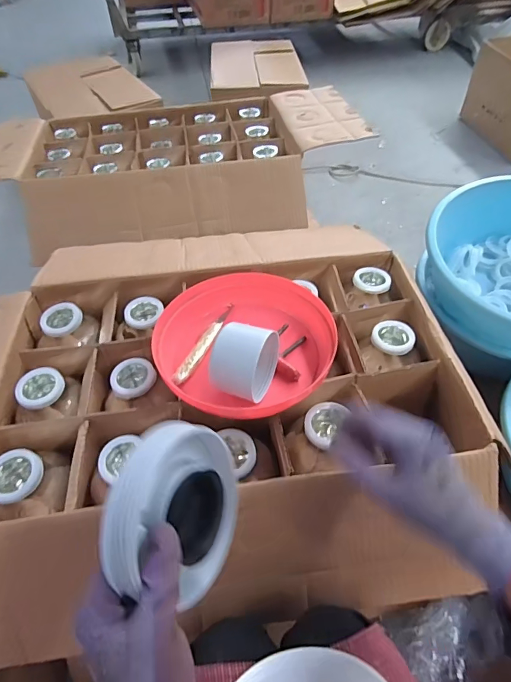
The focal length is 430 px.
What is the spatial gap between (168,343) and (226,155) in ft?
1.923

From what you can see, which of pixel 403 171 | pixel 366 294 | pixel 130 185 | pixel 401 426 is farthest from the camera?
pixel 403 171

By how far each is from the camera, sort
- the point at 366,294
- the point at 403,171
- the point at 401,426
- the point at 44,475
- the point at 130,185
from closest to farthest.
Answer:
the point at 401,426 < the point at 44,475 < the point at 366,294 < the point at 130,185 < the point at 403,171

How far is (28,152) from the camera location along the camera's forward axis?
1008 mm

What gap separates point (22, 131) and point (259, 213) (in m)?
0.664

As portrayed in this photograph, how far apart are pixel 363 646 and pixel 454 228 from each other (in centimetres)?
74.8

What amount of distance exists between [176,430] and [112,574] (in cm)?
10.1

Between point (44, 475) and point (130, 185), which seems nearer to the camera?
point (44, 475)

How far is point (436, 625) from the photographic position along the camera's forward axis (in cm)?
60.0

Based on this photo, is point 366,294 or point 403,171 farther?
point 403,171

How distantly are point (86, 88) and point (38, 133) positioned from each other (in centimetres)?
84.4

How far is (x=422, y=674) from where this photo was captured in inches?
23.17

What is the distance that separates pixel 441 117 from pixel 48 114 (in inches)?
71.65

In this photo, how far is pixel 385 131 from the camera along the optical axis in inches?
83.39

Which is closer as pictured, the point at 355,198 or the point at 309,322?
the point at 309,322

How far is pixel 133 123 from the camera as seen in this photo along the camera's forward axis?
110.5 cm

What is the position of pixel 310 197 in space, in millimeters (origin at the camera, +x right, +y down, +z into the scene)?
(228, -590, 1769)

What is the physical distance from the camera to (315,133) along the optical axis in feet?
3.119

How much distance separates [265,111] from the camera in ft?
3.712

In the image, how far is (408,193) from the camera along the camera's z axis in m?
1.729

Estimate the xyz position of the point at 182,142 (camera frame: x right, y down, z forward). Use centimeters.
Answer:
(-17.6, -47.9, 103.3)

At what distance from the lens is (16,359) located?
1.980ft

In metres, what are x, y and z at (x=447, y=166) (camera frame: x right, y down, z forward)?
(0.888, -0.806, 1.982)
